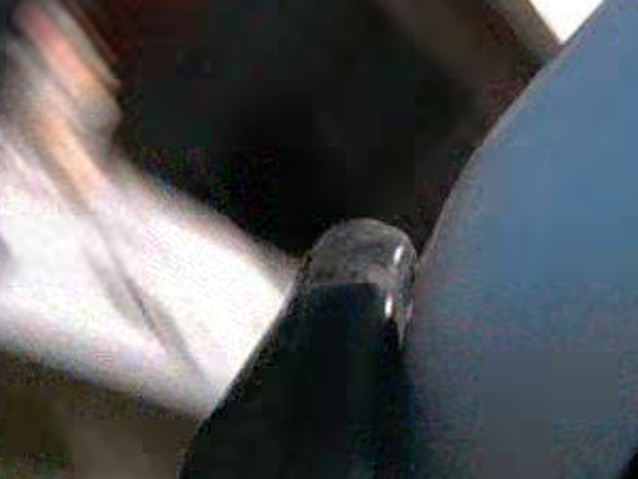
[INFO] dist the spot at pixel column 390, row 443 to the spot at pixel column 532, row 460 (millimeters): 11
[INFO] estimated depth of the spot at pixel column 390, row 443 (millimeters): 64
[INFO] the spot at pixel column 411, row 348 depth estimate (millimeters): 70
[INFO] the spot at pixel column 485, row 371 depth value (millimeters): 63
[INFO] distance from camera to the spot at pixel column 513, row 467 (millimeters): 66
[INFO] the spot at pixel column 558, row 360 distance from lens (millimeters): 60
